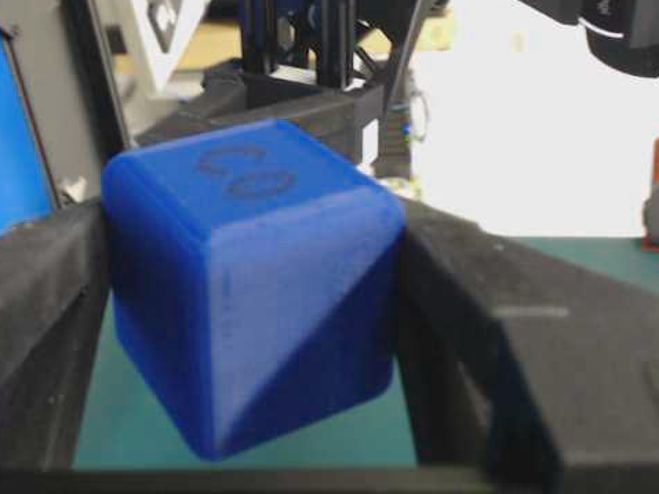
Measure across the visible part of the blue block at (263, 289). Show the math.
Actual size ≈ 5.3 cm
Edge pixels: (227, 131), (296, 428)
Size in the image = √((296 − 227)² + (428 − 131)²) = 305 px
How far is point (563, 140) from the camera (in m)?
2.823
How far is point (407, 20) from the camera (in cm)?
30.9
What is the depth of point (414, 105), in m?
2.432
